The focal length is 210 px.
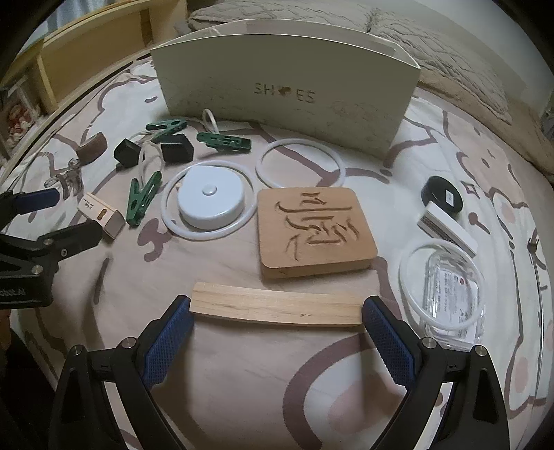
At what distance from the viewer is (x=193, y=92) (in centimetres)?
20.4

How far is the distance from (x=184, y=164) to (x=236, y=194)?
78mm

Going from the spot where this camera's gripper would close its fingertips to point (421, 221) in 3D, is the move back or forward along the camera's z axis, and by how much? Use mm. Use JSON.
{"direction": "forward", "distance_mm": 27}

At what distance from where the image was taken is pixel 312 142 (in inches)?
7.87

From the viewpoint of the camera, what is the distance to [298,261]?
0.120 metres

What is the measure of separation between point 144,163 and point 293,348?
0.704 ft

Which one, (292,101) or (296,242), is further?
(292,101)

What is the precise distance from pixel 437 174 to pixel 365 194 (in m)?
0.124

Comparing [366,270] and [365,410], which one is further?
[366,270]

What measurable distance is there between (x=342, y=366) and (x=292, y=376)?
29mm

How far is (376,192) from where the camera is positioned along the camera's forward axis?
0.571 feet

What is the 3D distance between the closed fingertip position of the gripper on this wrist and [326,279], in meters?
0.030

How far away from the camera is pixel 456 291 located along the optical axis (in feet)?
0.413

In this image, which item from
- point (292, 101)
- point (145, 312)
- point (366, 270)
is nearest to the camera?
point (145, 312)

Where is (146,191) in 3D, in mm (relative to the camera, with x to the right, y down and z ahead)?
(-107, -38, 147)

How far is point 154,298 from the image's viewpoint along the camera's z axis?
11.6 centimetres

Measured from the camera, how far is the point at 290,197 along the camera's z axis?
0.476 ft

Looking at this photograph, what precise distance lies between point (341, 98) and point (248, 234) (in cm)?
15.0

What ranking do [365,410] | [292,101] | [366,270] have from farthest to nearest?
1. [292,101]
2. [366,270]
3. [365,410]

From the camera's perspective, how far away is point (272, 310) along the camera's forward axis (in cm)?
10.7

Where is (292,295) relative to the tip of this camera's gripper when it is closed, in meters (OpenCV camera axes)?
(0.006, -0.006, -0.017)

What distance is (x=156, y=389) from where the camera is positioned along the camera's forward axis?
8.7 centimetres

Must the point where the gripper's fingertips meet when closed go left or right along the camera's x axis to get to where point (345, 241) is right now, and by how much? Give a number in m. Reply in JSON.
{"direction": "right", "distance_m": 0.040}

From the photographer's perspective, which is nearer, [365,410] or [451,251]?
[365,410]

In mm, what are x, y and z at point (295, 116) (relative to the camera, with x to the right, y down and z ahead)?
(17, -127, 197)

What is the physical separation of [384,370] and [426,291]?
0.067 metres

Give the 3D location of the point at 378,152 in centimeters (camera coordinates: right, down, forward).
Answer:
(10.6, -9.1, 19.6)
